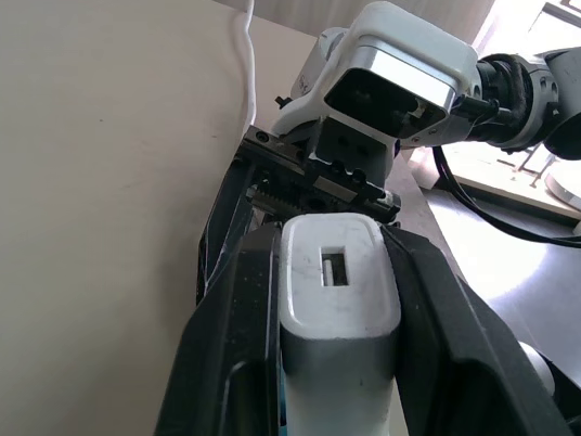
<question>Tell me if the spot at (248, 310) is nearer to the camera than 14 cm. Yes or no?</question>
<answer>yes</answer>
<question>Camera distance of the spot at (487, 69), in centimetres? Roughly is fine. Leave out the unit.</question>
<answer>27</answer>
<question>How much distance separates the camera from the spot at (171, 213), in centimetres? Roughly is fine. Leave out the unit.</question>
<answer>23</answer>
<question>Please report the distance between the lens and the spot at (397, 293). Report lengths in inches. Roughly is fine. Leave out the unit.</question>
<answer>3</answer>
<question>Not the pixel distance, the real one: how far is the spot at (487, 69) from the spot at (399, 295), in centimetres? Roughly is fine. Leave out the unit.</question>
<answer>25</answer>
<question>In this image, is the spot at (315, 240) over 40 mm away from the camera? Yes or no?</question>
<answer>yes</answer>
